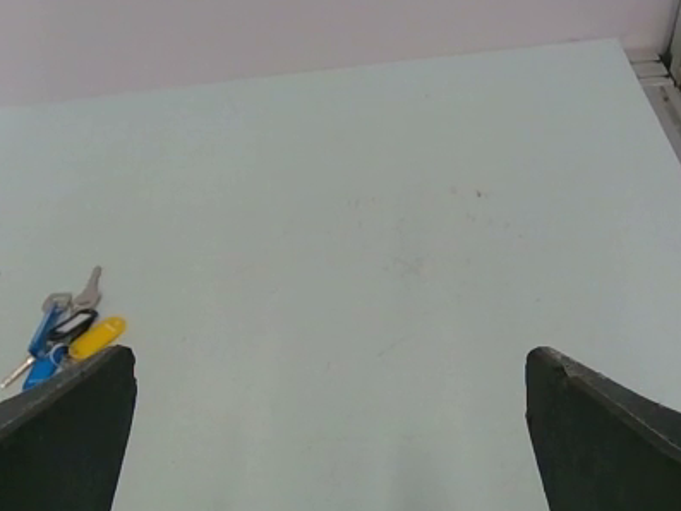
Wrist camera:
### distance from camera to the spot at pixel (x=491, y=199) (millimeters)? Reply in plain English.
It's 572 mm away.

### How far do you reckon the spot at pixel (x=496, y=196) is from the spot at pixel (x=371, y=420) (millimeters)? Reply in plain English.
It comes to 235 mm.

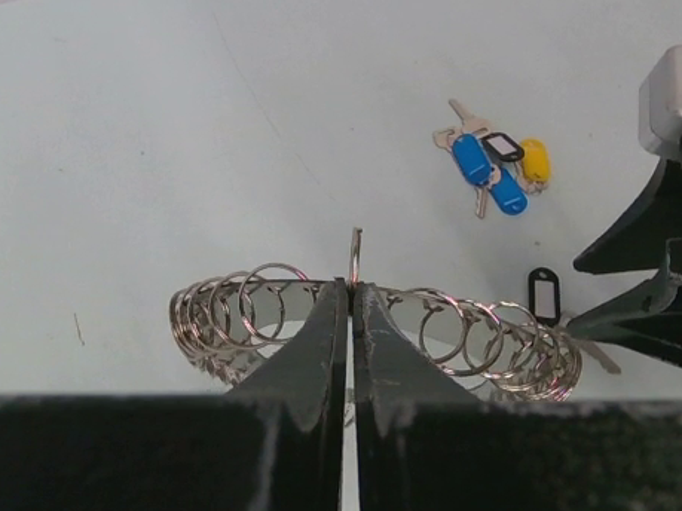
### distance from camera to the spot at pixel (x=581, y=140) (millimeters)? Reply in plain English.
It's 497 mm away.

### How far do you reckon the spot at pixel (x=581, y=140) is from the spot at pixel (x=269, y=198) (millimeters)? Reply in plain English.
It comes to 275 mm.

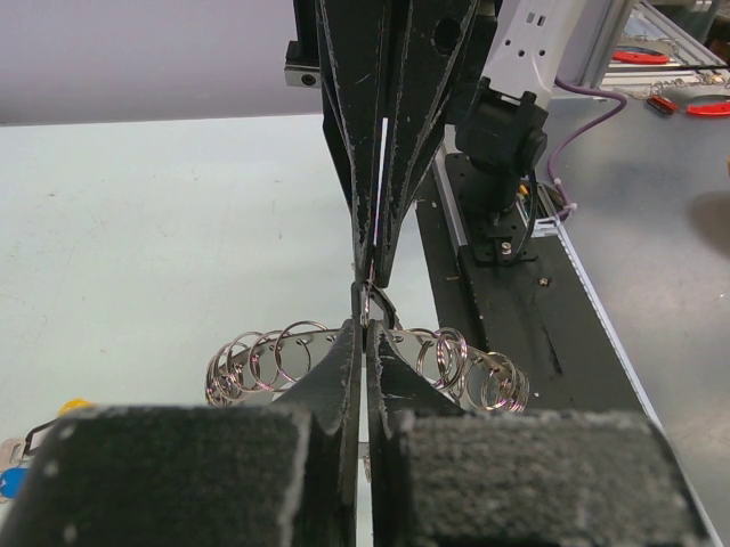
### distance from camera to the spot at pixel (x=671, y=112) (millimeters)? Reply in plain English.
It's 695 mm away.

### How far do you reckon the spot at pixel (x=273, y=489) is from the spot at pixel (x=646, y=64) (millimeters)? Reply in plain English.
It comes to 1017 mm.

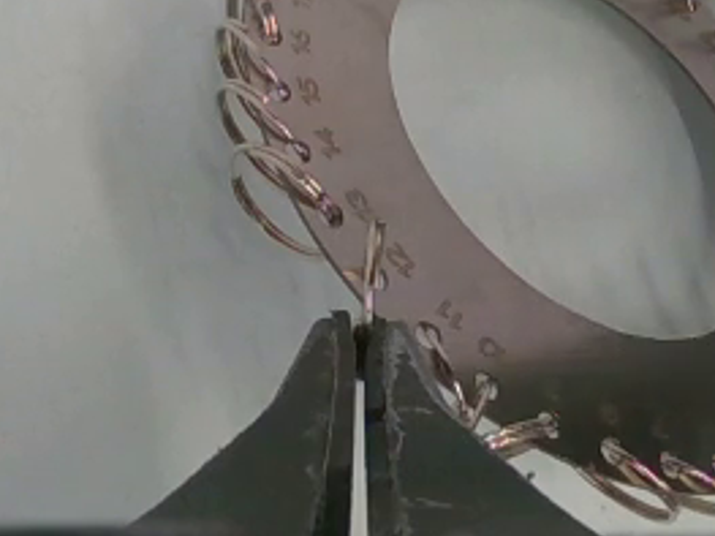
### distance from camera to the spot at pixel (x=659, y=115) (millimeters)? Reply in plain English.
It's 238 mm away.

### How far do you reckon the spot at pixel (x=547, y=77) is from the spot at pixel (x=99, y=107) (millimeters)? Reply in plain English.
It comes to 98 mm.

